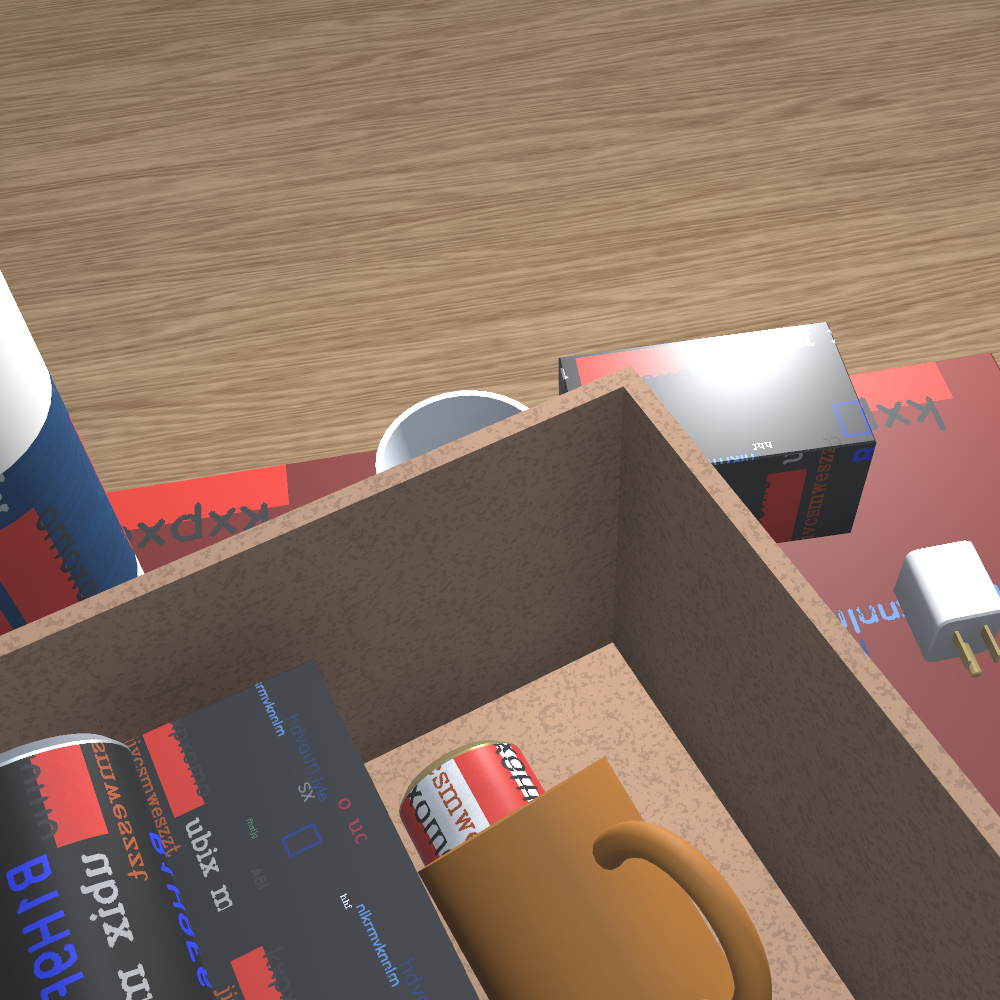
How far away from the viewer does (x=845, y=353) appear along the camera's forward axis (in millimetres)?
1609

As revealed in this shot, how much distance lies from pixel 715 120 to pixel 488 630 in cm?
154.6

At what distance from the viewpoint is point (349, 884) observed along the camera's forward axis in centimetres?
37.9

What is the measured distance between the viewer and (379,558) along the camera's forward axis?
0.441 m

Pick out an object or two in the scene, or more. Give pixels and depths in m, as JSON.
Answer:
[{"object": "plug", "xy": [950, 604], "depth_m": 0.538}]

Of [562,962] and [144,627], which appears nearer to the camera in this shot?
[562,962]

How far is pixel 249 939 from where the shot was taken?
37.0 cm

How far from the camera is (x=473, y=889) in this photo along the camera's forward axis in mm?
370

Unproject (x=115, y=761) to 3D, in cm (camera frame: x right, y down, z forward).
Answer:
(-10.4, 7.1, 35.1)

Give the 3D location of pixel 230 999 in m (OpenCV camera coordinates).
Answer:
(-0.075, 0.138, 0.361)

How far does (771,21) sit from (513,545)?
1.792m

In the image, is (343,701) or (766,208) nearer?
(343,701)

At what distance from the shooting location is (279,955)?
367mm

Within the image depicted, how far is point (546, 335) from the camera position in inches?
65.04

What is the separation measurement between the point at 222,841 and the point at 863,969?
0.752 feet

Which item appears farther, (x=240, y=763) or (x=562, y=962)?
(x=240, y=763)

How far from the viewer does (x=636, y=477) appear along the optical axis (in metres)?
0.462

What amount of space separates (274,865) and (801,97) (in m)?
1.766
